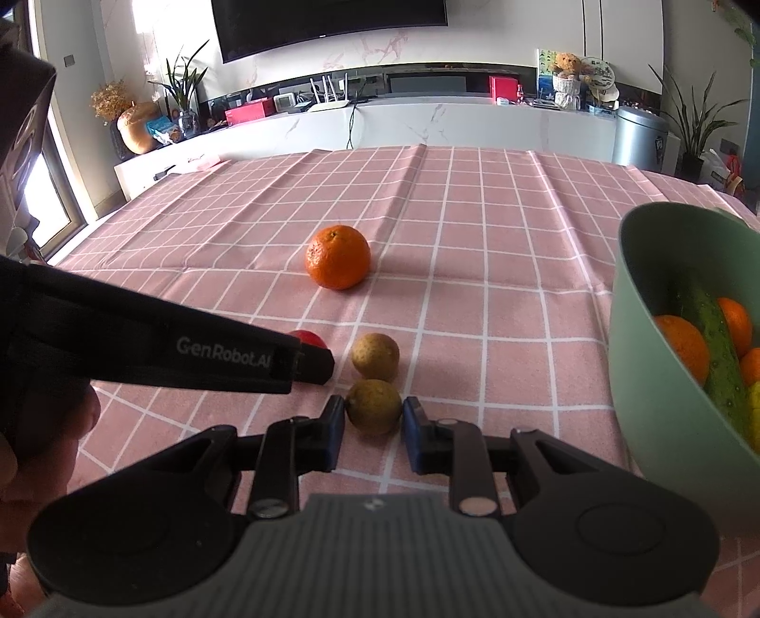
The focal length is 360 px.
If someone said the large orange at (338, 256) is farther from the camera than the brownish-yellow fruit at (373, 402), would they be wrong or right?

Right

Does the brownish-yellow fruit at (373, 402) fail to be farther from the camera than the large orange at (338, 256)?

Yes

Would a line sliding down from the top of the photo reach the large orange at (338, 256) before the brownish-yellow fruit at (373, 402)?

Yes

